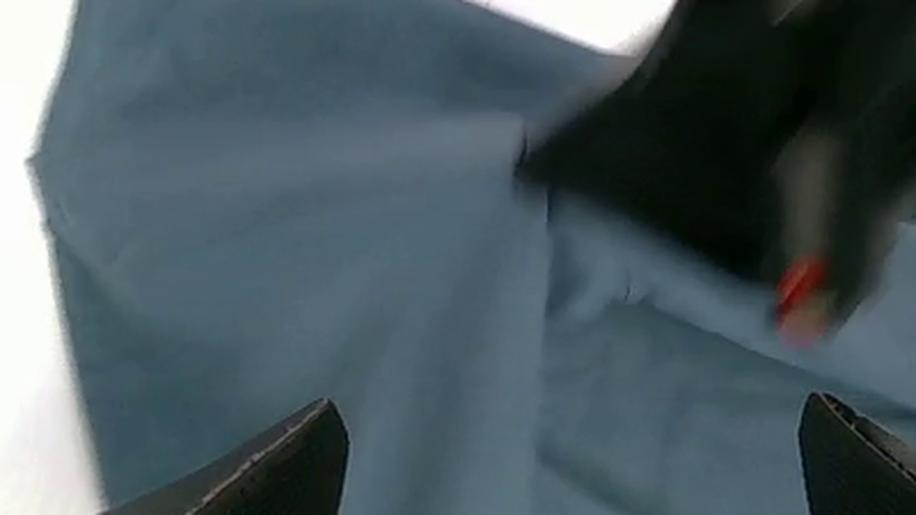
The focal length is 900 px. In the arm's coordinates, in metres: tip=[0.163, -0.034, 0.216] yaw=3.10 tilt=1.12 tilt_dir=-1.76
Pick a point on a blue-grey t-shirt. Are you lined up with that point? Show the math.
Blue-grey t-shirt: pixel (346, 282)
Going straight down, the gripper lands at: (413, 468)
Offset right in the image: about -0.028 m
Offset up in the image: about 0.072 m
Image right, in the arm's axes = (cos(yaw), sin(yaw)) = (cos(3.10), sin(3.10)) = (-0.999, 0.042)
Image up, in the arm's axes = (-sin(yaw), cos(yaw)) = (-0.042, -0.999)
Move = offset right * image right + offset up * image up = -0.028 * (-0.999, 0.042) + 0.072 * (-0.042, -0.999) = (0.025, -0.073) m
New position = tip + move = (0.163, -0.034) + (0.025, -0.073) = (0.188, -0.107) m
Distance to move = sqrt(0.025^2 + (-0.073)^2) = 0.077 m
Lined up (within 0.02 m)? 0.077 >= 0.02, so no
